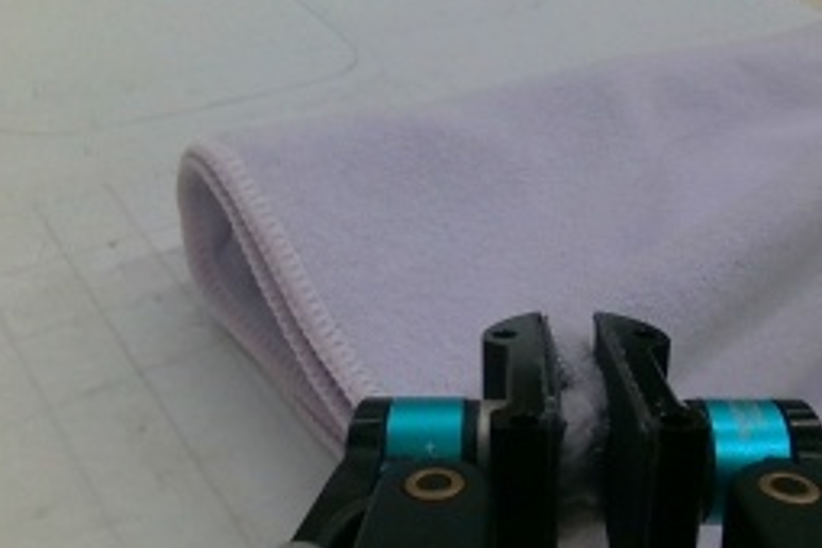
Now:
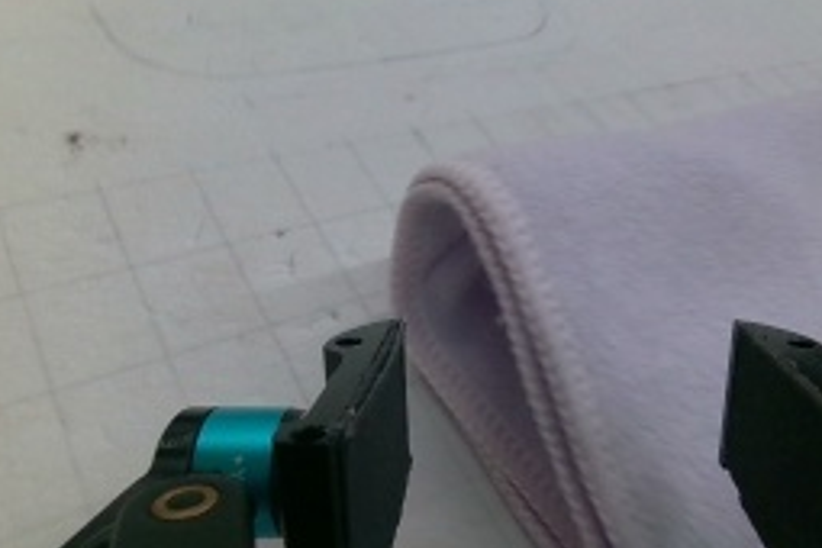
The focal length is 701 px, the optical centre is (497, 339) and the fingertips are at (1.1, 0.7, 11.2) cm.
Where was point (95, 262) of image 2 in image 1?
out of view
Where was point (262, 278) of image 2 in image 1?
[96, 278]
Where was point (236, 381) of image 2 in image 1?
[72, 354]
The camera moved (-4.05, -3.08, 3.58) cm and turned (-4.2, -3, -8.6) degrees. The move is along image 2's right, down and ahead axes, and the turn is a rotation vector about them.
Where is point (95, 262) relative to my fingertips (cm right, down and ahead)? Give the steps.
Match in image 1: out of view, so can't triangulate
Estimated depth ≈ 13.8 cm
Right of the camera = (x − centre x) × depth / focal length = (95 − 497) × 13.8 / 701 = -7.9 cm
Down from the camera = (y − centre y) × depth / focal length = (262 − 339) × 13.8 / 701 = -1.5 cm
Offset = (right, down, depth) − fingertips = (-7.9, -1.5, 13.8) − (1.1, 0.7, 11.2) = (-9.0, -2.2, 2.6) cm
Between the fingers? no
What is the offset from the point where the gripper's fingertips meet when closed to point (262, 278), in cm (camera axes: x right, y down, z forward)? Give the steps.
Match in image 1: (96, 278)
Lens distortion: small
Corrected for the turn = (96, 278) rotated by (4.2, 3, 8.6) degrees = (156, 172)
Disparity in x = 156 − 262 = -106 px
Pixels from centre = 156 − 497 = -341 px
Depth = (focal length × move right − pixels from centre × move ahead) / disparity = (701 × (-4.05) − (-341) × 3.58) / (-106) = (-2839.05 − (-1220.78)) / (-106) = -1618.27 / (-106) = 15.3 cm
Right of the camera = (x − centre x) × depth / focal length = (262 − 497) × 15.3 / 701 = -5.1 cm
Down from the camera = (y − centre y) × depth / focal length = (278 − 339) × 15.3 / 701 = -1.3 cm
Offset = (right, down, depth) − fingertips = (-5.1, -1.3, 15.3) − (1.1, 0.7, 11.2) = (-6.2, -2.0, 4.1) cm
Between the fingers? no
